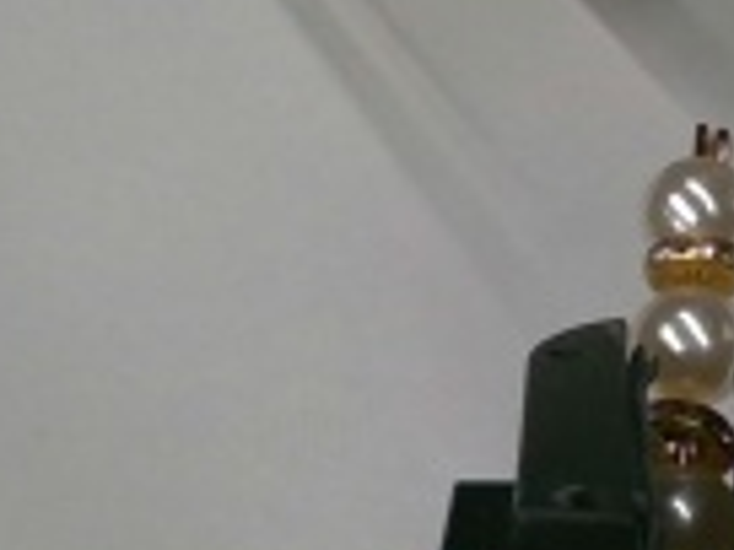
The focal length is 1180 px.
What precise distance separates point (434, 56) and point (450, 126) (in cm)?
1.5

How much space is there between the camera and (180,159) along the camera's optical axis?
21.8 cm

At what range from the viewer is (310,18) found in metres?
0.220

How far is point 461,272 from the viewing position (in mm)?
190

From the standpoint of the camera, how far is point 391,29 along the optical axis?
0.213m

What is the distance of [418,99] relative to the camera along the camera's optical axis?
20.5 centimetres

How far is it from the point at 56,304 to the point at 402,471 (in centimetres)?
7.2

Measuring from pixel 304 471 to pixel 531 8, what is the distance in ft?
0.290

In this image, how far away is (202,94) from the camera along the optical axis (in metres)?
0.222

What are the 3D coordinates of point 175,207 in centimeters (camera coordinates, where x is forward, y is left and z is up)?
(21.4, 3.2, 1.2)

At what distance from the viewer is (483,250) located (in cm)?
19.0

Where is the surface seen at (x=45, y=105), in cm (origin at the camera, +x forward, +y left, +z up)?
(23.4, 5.8, 3.1)

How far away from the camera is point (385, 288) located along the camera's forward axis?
0.635ft

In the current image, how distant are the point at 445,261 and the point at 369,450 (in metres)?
0.033

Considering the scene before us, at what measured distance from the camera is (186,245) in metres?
0.211

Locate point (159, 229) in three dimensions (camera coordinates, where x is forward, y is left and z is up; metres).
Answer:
(0.214, 0.035, 0.008)

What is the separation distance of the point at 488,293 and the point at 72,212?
0.264 ft

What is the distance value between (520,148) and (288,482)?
6.6 centimetres
